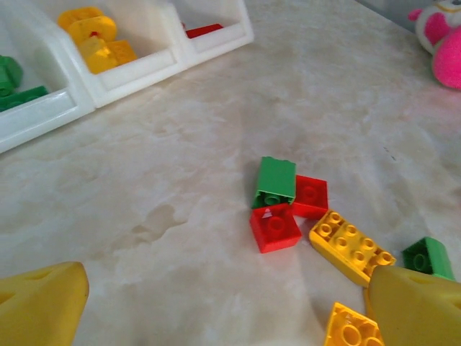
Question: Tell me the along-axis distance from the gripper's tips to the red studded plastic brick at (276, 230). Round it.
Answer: 11cm.

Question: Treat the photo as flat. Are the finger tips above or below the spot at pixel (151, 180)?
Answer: Below.

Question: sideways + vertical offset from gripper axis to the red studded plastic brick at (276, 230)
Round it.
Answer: Right 4cm, down 7cm.

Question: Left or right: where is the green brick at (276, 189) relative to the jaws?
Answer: Right.

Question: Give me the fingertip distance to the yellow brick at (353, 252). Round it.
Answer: 16cm.

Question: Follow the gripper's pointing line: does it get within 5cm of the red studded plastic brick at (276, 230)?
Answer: No.

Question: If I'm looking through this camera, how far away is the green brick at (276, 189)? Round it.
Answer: 24cm.

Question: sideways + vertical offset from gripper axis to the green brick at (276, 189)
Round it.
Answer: Right 4cm, down 4cm.

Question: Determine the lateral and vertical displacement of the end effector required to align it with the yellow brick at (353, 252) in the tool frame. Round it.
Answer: Right 10cm, down 8cm.

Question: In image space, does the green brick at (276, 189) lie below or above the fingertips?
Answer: Above.

